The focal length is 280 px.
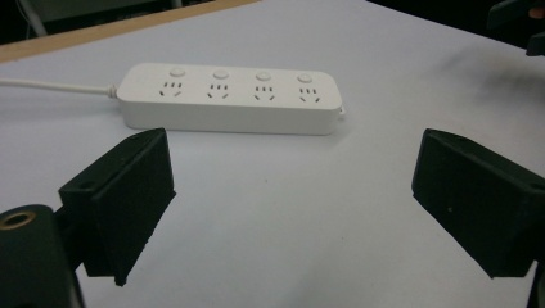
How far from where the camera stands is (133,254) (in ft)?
0.241

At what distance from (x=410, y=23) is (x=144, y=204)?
1.985ft

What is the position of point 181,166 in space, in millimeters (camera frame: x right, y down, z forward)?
(-75, 10, 231)

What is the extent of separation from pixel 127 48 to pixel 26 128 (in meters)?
0.175

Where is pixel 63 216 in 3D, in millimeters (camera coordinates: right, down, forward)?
(-48, 14, 64)

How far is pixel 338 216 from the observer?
8.18 inches

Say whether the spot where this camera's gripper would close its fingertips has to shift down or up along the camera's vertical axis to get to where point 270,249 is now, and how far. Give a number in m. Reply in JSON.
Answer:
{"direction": "down", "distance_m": 0.062}

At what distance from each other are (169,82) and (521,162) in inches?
13.50

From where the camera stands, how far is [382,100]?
1.069 feet

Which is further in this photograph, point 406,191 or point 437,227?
point 406,191

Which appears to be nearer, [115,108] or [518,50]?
[115,108]

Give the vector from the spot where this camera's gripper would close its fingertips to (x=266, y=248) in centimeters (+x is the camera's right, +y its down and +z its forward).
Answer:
(-1.4, 6.1, 7.4)

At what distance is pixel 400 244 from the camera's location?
0.195 m

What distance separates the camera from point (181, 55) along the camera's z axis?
370mm

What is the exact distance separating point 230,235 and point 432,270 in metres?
0.136

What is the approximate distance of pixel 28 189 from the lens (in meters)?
0.204

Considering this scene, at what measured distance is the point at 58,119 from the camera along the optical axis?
0.853ft

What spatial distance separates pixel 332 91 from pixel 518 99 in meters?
0.265

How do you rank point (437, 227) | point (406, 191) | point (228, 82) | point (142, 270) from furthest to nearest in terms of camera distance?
point (228, 82) > point (406, 191) > point (437, 227) > point (142, 270)

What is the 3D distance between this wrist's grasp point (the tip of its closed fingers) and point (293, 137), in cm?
15.7

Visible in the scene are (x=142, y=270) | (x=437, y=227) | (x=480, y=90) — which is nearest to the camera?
(x=142, y=270)

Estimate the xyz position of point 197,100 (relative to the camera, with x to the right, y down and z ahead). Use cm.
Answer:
(-6.6, -4.7, 24.6)

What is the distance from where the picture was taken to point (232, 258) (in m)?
0.179

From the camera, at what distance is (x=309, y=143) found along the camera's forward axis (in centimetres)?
26.4

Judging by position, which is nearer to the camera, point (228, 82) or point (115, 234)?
point (115, 234)

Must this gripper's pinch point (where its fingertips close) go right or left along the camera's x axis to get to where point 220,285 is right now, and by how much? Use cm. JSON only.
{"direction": "left", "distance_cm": 4.1}

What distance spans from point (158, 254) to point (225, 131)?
12.5 centimetres
